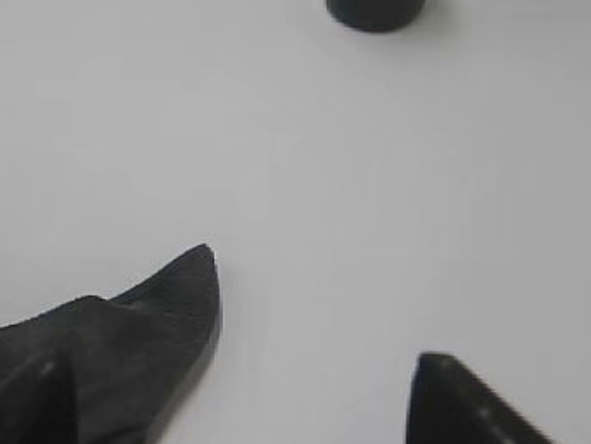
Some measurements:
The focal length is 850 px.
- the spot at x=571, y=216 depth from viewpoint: 39 centimeters
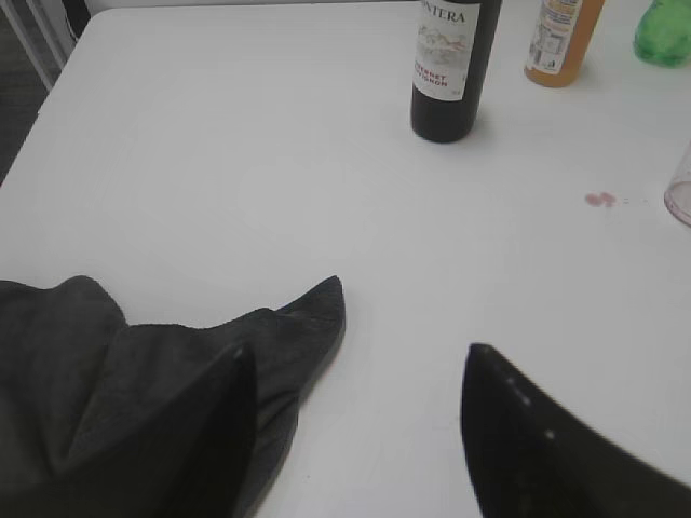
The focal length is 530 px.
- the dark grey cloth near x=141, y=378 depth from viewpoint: 30 centimeters
